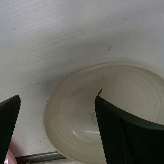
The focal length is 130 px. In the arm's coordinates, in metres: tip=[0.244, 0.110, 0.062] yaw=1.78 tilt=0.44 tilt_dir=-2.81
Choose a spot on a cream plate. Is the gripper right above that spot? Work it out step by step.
Cream plate: at (85, 105)
Going straight down, the gripper lands at: (60, 79)
Offset right in the image ≈ 0.039 m
Offset up in the image ≈ -0.045 m
Image right, in the arm's axes = (cos(yaw), sin(yaw)) = (cos(1.78), sin(1.78)) = (-0.208, 0.978)
Image up, in the arm's axes = (-sin(yaw), cos(yaw)) = (-0.978, -0.208)
Move = offset right * image right + offset up * image up = 0.039 * (-0.208, 0.978) + (-0.045) * (-0.978, -0.208) = (0.036, 0.048) m
Target = tip + move = (0.244, 0.110) + (0.036, 0.048) = (0.280, 0.158) m
Distance to move = sqrt(0.036^2 + 0.048^2) = 0.060 m
Lined up (within 0.02 m)? 0.060 >= 0.02, so no
